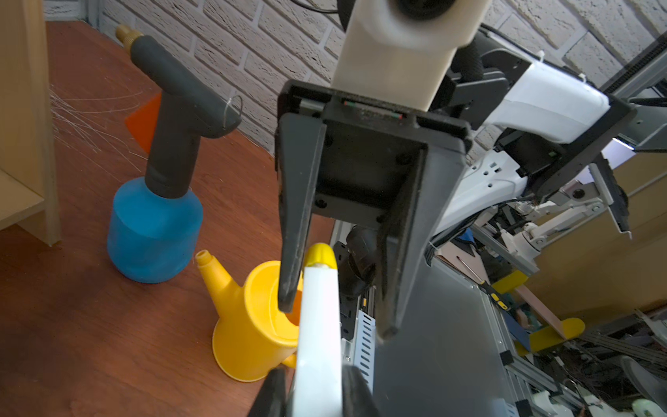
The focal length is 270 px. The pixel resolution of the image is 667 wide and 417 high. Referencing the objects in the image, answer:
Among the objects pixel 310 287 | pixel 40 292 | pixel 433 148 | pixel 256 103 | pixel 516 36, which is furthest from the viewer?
pixel 256 103

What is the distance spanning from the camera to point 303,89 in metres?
0.14

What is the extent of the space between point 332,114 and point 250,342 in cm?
22.4

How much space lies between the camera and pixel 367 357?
0.43 m

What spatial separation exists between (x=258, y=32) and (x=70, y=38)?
367mm

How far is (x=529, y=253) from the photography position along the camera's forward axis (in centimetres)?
121.5

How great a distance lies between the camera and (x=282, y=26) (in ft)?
1.92

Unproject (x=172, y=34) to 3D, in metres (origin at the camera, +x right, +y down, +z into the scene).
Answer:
(-0.379, -0.380, 0.622)

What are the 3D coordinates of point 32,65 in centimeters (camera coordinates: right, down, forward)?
(-21.4, -9.5, 18.0)

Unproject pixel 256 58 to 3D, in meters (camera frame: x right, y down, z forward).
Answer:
(-0.180, -0.322, 0.624)

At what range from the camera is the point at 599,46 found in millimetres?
522

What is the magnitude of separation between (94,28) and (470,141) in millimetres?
809

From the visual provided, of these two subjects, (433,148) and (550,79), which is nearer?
(433,148)

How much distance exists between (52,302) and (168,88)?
249 mm

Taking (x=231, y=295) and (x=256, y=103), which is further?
(x=256, y=103)

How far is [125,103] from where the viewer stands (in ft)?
1.61

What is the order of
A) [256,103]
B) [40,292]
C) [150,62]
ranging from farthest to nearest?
1. [256,103]
2. [40,292]
3. [150,62]

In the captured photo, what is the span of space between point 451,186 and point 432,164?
0.01 metres

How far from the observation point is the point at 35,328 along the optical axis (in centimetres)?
23.5

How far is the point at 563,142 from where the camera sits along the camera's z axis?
14.20 inches

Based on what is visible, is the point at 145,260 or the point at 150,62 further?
the point at 145,260

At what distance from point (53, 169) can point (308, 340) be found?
1.008 feet

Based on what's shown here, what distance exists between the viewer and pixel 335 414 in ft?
0.21
